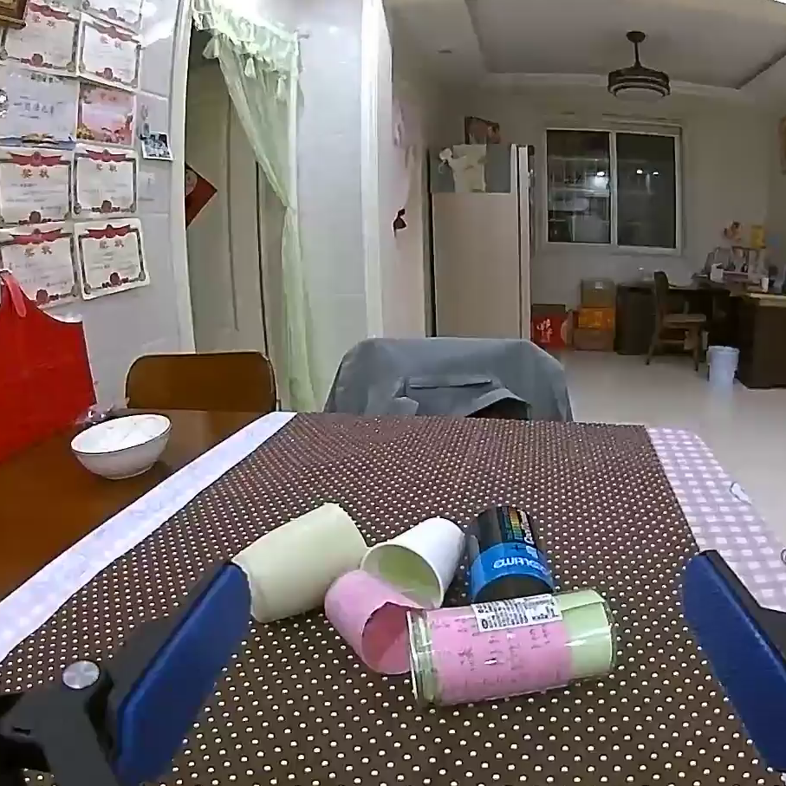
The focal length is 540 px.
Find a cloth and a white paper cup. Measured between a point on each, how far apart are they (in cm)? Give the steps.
Cloth: at (514, 380), depth ≈ 111.8 cm
White paper cup: at (297, 560), depth ≈ 39.6 cm
Offset across the image ≈ 29.4 cm
Depth offset = 111.8 - 39.6 = 72.2 cm
Total distance = √(offset across the image² + depth offset²) = √(29.4² + 72.2²) = 78.0 cm
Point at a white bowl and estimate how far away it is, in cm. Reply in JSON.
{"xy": [124, 454], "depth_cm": 64.7}
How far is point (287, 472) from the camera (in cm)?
70.2
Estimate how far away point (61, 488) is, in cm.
62.7
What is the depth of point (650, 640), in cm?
37.8
